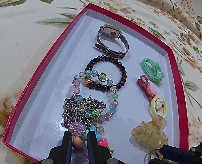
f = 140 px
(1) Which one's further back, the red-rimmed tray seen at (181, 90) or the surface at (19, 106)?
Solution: The red-rimmed tray seen at (181, 90) is further.
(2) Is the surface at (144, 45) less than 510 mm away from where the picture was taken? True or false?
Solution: true
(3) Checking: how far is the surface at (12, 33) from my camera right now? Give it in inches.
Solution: I'd say 7.6 in.
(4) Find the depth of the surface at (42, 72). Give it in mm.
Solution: I'd estimate 140 mm.
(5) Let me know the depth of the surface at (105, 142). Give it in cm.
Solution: Its depth is about 13.7 cm.
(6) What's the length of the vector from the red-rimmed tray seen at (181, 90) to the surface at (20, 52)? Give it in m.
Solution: My estimate is 0.269 m.
